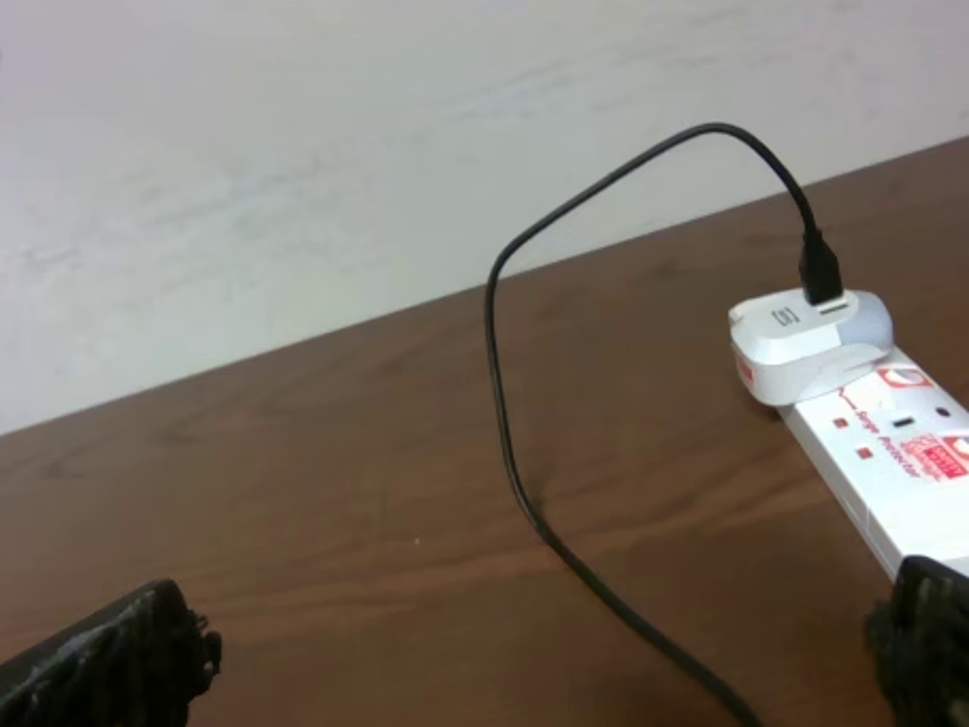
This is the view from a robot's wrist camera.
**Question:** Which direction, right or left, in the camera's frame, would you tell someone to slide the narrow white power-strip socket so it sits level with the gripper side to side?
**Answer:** left

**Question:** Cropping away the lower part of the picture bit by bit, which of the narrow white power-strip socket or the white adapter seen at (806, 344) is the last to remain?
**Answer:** the white adapter

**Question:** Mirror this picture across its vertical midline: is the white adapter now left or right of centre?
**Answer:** left

